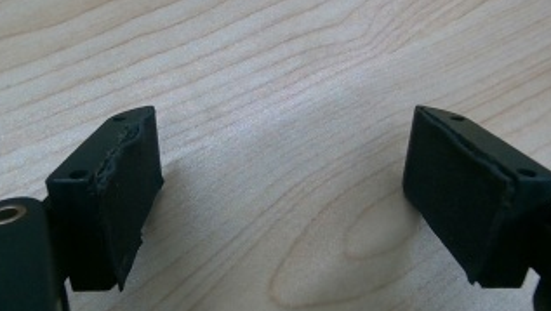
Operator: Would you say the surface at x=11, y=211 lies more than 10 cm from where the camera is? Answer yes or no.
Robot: no
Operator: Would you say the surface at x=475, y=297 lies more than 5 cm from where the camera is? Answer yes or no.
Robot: yes
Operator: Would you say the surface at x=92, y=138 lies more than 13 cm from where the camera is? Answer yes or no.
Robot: no
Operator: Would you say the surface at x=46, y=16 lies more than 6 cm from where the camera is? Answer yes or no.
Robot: yes
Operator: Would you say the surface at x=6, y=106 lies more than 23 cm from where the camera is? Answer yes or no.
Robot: no
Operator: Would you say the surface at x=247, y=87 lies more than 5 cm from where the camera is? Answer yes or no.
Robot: yes
